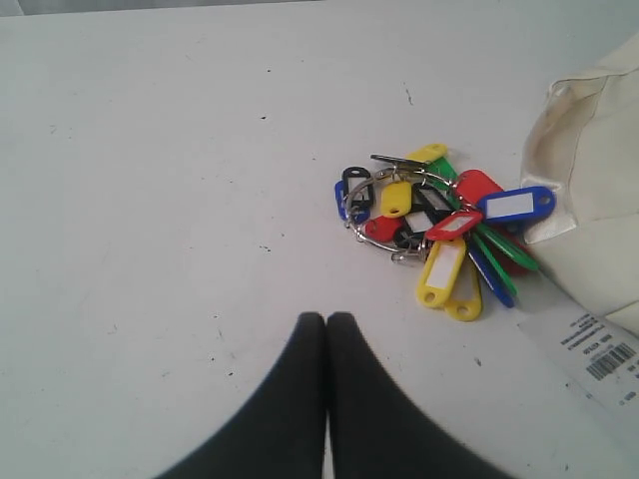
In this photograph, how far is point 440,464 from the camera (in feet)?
0.200

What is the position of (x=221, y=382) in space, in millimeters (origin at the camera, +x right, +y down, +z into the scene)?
(-49, 83, 249)

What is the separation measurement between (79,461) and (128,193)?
7.71 inches

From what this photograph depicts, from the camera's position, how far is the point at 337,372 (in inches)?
3.46

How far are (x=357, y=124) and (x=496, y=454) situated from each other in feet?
0.904

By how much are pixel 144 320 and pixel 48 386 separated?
0.179ft

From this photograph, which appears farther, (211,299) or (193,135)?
(193,135)

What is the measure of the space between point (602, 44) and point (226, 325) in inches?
18.25

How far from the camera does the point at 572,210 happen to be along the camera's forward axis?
0.278 meters

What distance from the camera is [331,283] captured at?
29.4 centimetres

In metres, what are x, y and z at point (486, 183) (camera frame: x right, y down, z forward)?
(0.109, -0.022, 0.320)

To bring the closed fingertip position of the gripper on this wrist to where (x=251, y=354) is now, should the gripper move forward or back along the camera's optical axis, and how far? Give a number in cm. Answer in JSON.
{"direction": "forward", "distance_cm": 14.1}

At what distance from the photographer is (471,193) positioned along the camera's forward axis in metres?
0.321

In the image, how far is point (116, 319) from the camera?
0.281 meters

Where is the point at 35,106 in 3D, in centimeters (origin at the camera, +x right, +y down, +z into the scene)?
(-26.9, -10.5, 47.2)

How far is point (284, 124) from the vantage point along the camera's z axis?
426 millimetres

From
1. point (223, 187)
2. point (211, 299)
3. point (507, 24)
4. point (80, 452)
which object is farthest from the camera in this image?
point (507, 24)

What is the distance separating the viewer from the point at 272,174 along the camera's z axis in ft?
1.235

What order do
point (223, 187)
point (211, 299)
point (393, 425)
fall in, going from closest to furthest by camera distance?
point (393, 425) < point (211, 299) < point (223, 187)

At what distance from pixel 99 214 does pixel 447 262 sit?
0.241m

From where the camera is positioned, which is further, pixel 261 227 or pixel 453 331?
pixel 261 227

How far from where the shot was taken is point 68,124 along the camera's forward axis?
0.445 meters

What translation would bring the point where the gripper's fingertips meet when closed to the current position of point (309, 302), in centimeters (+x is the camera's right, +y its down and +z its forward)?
(-0.7, 1.8, 16.5)

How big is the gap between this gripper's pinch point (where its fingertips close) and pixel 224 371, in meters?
0.151

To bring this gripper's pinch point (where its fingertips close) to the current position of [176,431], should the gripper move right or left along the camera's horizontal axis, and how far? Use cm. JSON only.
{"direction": "left", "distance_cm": 6.8}

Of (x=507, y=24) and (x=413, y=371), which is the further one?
(x=507, y=24)

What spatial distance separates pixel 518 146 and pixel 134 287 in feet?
0.975
